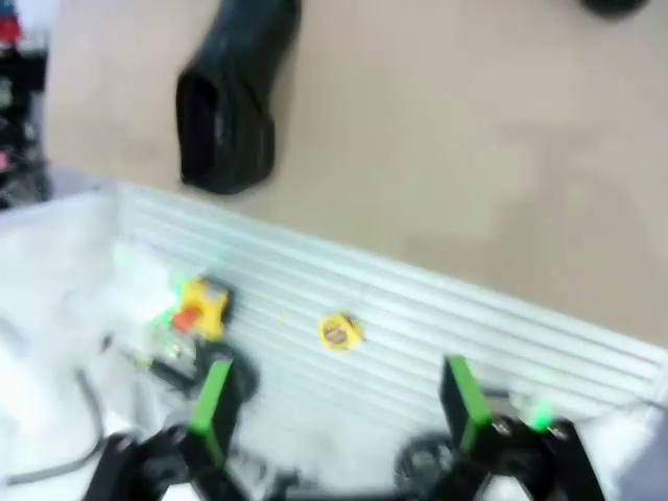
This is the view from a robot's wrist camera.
Question: Is the distance from the camera to the spot at pixel (172, 347) smaller than the distance from the camera to the spot at pixel (77, 128)? Yes or no?
Answer: no

Question: Give an estimate of the distance between the spot at pixel (248, 333) and the spot at pixel (211, 100).
Answer: 44.8 centimetres or so.

Question: Please tell me the depth of the spot at pixel (248, 333) as seen from the camera.
Answer: Around 65.5 centimetres.

Question: What depth would a depth sensor at the camera report for the spot at pixel (26, 125)?
Answer: The depth is 189.0 centimetres.

Question: The spot at pixel (136, 233) is how far from the spot at pixel (169, 278)?
Answer: Close to 12.6 centimetres.

Question: What's the straight distance from the spot at pixel (26, 125) over to the spot at pixel (77, 128)?
Answer: 234.6 centimetres or so.

